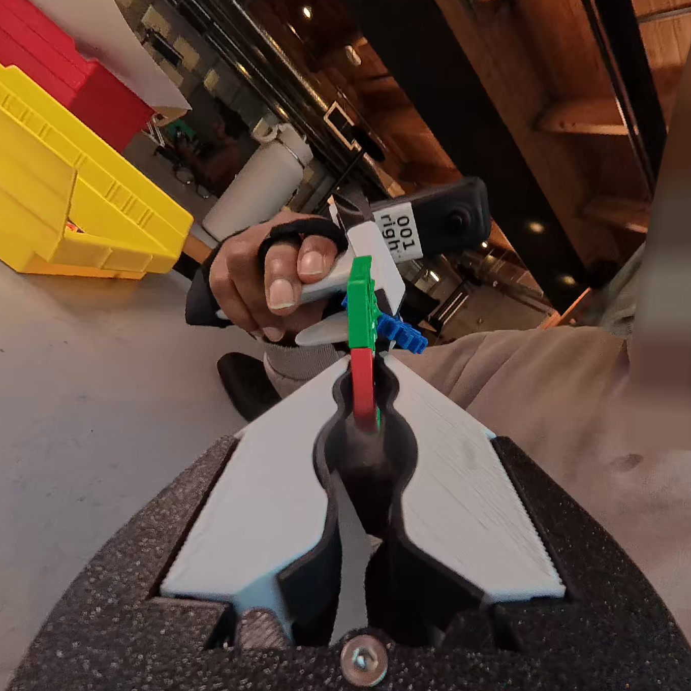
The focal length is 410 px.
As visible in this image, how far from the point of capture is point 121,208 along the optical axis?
542 mm

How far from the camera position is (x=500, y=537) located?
67mm

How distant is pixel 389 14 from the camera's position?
3.634m

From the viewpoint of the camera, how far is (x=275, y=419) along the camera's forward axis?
0.101m

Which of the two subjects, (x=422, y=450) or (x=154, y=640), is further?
(x=422, y=450)

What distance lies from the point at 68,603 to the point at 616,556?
3.46 inches

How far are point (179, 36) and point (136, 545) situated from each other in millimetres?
6974

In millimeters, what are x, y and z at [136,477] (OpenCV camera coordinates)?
(-128, 84, 253)

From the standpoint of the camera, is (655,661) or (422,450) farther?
(422,450)

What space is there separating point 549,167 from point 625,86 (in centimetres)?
169.9

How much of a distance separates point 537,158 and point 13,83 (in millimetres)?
4915

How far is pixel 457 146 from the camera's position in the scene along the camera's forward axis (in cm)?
424.8

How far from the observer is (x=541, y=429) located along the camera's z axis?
345mm

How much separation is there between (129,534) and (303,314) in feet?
0.674

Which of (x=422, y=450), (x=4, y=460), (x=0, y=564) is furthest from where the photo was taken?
(x=4, y=460)

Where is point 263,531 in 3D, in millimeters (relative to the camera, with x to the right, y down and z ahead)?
(-14, 34, 70)

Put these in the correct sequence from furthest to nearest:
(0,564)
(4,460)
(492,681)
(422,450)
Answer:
(4,460) > (0,564) > (422,450) > (492,681)

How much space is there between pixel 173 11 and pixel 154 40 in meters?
0.429

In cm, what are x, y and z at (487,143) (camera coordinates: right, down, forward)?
(143.3, -194.0, 429.0)

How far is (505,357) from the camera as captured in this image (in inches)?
17.11

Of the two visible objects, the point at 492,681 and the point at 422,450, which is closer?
the point at 492,681

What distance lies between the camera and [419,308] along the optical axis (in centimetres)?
431.8

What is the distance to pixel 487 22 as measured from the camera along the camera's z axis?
3.830 m
